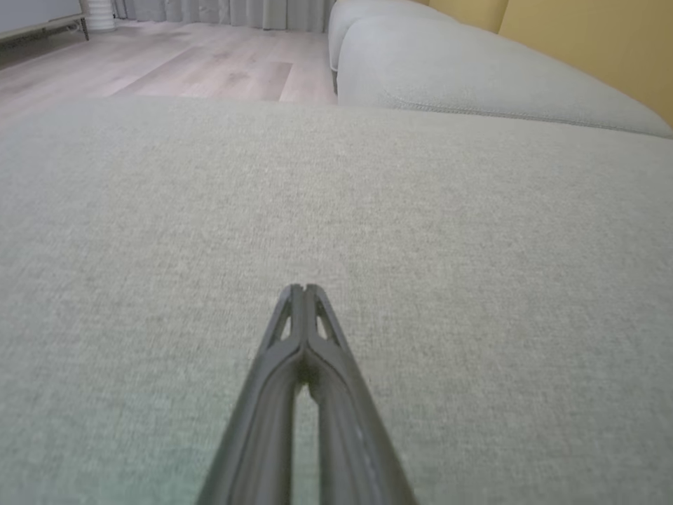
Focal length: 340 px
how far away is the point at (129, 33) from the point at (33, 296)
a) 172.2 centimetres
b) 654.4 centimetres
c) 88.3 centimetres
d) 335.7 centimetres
d)
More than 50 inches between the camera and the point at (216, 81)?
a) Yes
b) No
a)
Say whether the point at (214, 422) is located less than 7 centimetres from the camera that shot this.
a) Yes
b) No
b)
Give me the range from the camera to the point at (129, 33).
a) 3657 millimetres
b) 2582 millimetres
b)
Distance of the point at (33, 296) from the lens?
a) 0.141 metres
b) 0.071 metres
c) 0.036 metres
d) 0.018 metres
a)
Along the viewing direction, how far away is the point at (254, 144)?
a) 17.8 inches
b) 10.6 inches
b)
